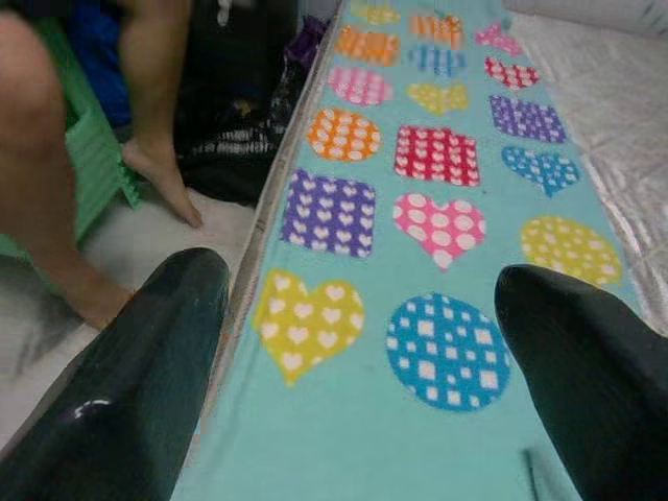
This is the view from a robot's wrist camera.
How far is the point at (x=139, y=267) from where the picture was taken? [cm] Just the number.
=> 96.2
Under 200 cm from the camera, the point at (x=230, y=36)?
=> yes
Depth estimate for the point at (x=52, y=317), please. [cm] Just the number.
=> 87.6
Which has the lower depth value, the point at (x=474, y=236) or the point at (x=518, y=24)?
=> point at (x=474, y=236)
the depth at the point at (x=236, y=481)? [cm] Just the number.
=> 33.9
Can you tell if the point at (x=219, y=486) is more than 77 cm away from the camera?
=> no
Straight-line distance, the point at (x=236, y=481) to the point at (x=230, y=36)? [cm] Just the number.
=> 99.8
